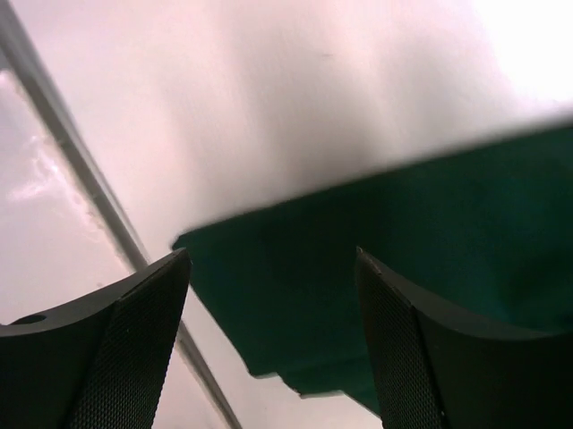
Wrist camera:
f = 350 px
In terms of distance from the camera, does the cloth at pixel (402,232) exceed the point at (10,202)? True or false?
false

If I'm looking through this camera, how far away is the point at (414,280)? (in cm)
22.6 centimetres

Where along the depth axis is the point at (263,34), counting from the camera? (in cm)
20.1 centimetres

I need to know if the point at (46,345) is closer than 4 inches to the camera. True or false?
true

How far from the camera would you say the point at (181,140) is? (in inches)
9.7 inches

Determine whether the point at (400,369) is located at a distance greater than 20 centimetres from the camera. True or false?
false

